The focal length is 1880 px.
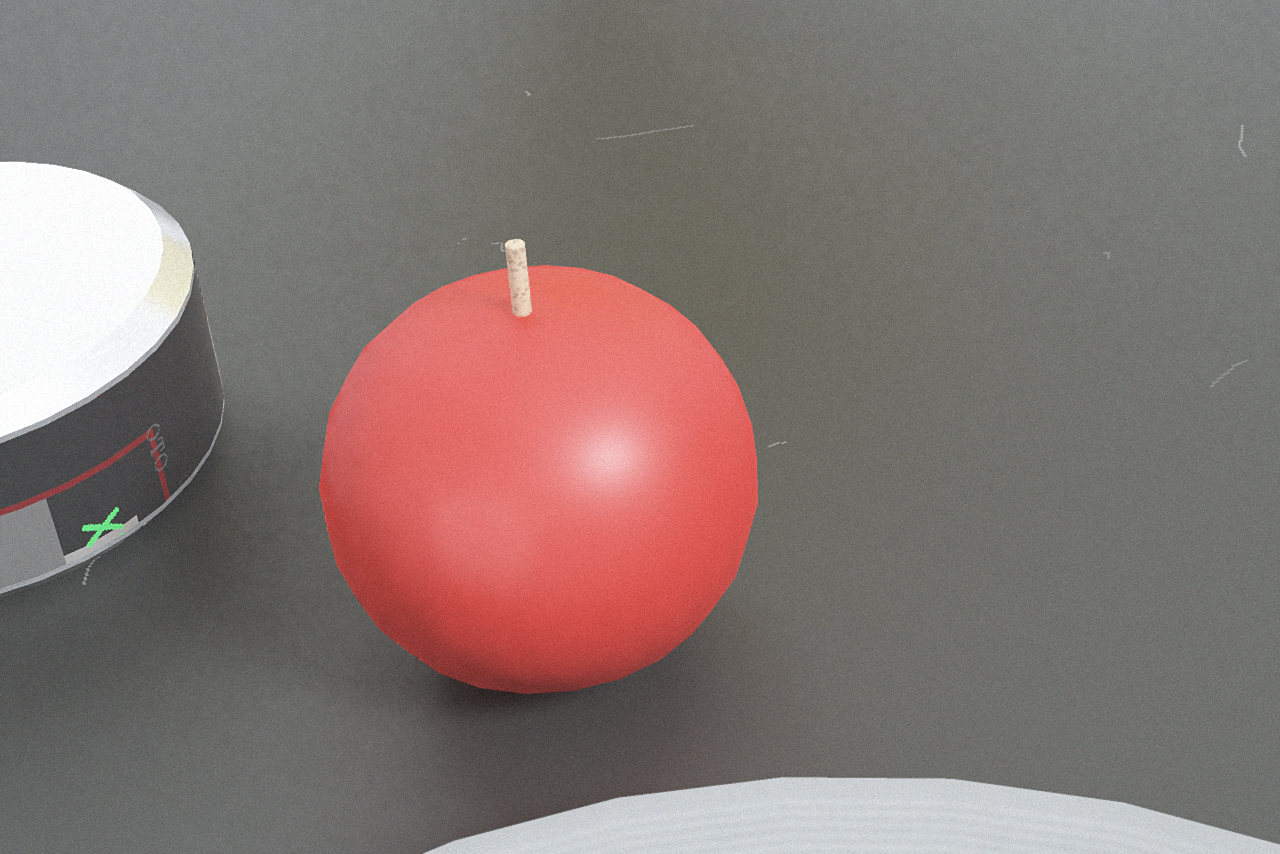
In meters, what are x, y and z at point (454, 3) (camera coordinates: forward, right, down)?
(0.451, -0.045, -0.102)

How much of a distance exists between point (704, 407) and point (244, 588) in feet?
0.283

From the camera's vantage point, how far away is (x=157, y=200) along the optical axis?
383 millimetres

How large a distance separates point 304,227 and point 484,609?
15.7cm

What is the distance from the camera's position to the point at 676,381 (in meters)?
0.240

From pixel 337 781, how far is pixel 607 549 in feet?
0.176

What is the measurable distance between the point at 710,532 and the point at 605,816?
0.134 ft

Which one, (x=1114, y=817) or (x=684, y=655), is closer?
(x=1114, y=817)

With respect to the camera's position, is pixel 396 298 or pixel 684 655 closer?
pixel 684 655

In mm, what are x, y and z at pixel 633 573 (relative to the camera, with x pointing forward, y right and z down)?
(235, -1, 18)

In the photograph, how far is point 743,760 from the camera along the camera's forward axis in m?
0.253

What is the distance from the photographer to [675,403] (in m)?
0.238

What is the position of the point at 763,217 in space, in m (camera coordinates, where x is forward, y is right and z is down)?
(0.365, 0.024, -0.041)

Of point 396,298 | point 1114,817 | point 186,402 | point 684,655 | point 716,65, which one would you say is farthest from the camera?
point 716,65

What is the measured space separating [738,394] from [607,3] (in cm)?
21.7

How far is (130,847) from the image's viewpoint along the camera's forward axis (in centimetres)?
24.6

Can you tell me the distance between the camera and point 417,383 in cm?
23.7

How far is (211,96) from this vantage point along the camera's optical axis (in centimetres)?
41.9

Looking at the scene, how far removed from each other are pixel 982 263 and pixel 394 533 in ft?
0.501

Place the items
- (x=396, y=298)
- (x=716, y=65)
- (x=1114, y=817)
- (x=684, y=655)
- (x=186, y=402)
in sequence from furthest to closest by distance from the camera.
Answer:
(x=716, y=65)
(x=396, y=298)
(x=186, y=402)
(x=684, y=655)
(x=1114, y=817)

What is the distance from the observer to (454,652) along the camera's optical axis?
0.242 metres

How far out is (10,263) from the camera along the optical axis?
298 millimetres

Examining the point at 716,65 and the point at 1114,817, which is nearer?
the point at 1114,817
